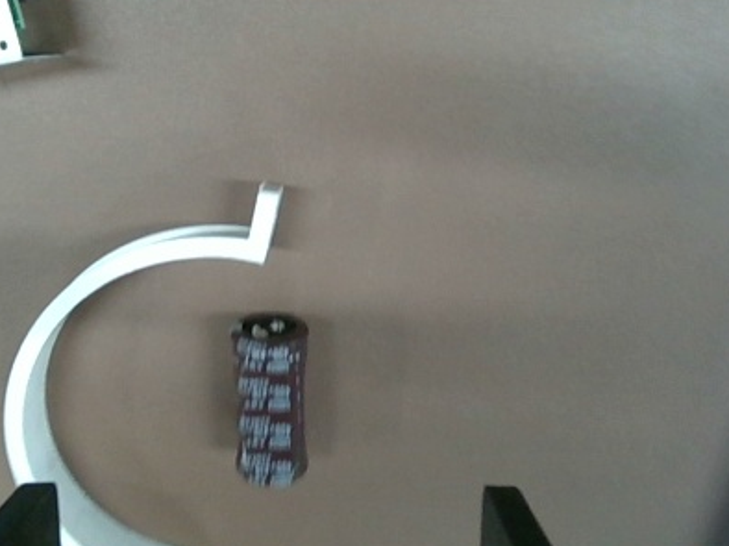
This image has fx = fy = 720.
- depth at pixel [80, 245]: 27.0 cm
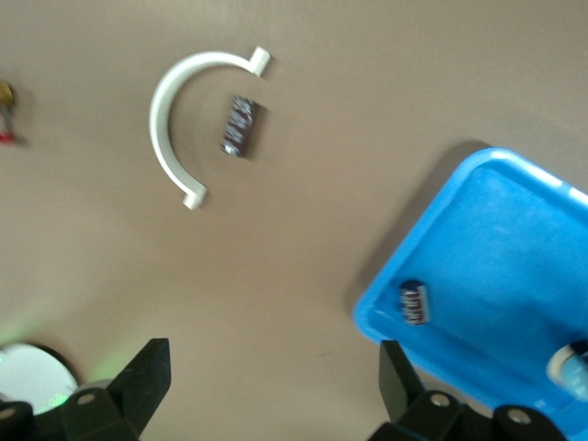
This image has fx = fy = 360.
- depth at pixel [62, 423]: 9.8 cm
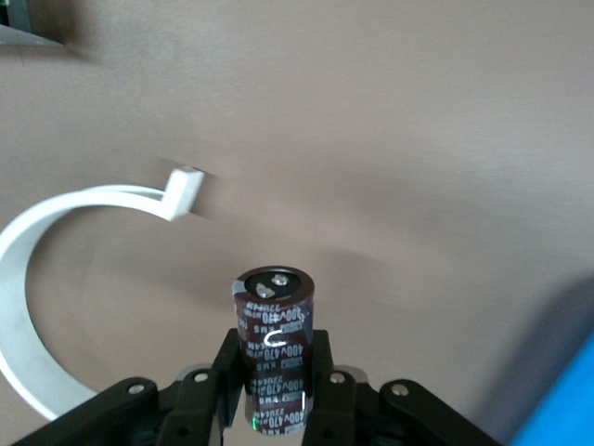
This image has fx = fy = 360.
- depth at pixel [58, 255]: 21.4 cm
